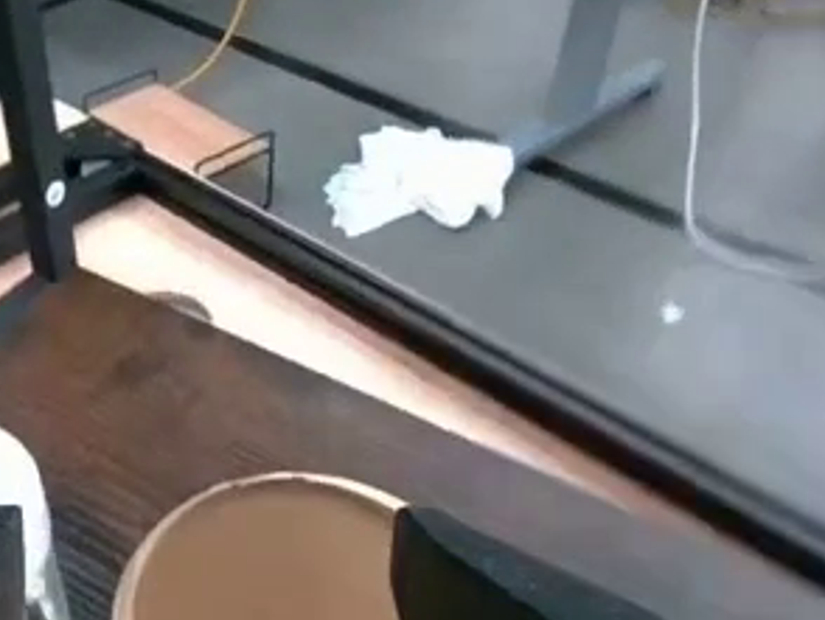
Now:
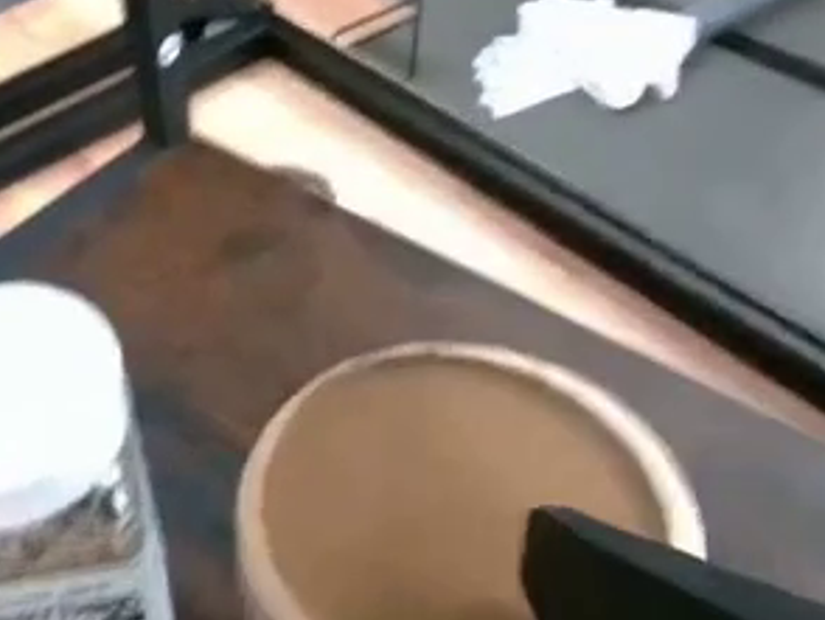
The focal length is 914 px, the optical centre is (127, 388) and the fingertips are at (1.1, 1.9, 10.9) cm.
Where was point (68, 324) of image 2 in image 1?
out of view
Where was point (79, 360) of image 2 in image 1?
[4, 482]
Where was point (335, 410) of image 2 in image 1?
[199, 532]
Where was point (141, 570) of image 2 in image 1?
out of view
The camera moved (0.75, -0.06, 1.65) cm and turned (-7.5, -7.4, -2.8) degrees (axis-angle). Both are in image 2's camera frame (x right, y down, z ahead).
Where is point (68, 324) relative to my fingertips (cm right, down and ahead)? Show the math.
In image 1: out of view, so can't triangulate
Depth ~ 16.1 cm
Right of the camera = (x - centre x) * depth / focal length = (68 - 127) * 16.1 / 914 = -1.0 cm
Down from the camera = (y - centre y) * depth / focal length = (324 - 388) * 16.1 / 914 = -1.1 cm
From the fingertips = (right, down, depth) - fingertips = (-1.0, -1.1, 16.1) - (1.1, 1.9, 10.9) = (-2.1, -3.0, 5.2) cm
Between the fingers? no
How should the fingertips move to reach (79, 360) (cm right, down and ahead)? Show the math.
In image 1: (4, 482)
Lens distortion: small
Without the rotation = (4, 482) rotated by (7.5, 7.4, 2.8) degrees = (122, 358)
Parallax in x = 122 - 79 = 43 px
Pixels from centre = 122 - 127 = -5 px
Depth = (focal length * move right - pixels from centre * move ahead) / parallax = (914 * 0.75 - (-5) * 1.65) / 43 = (685.5 - (-8.25)) / 43 = 693.75 / 43 = 16.1 cm
Right of the camera = (x - centre x) * depth / focal length = (79 - 127) * 16.1 / 914 = -0.8 cm
Down from the camera = (y - centre y) * depth / focal length = (360 - 388) * 16.1 / 914 = -0.5 cm
From the fingertips = (right, down, depth) - fingertips = (-0.8, -0.5, 16.1) - (1.1, 1.9, 10.9) = (-1.9, -2.4, 5.2) cm
Between the fingers? no
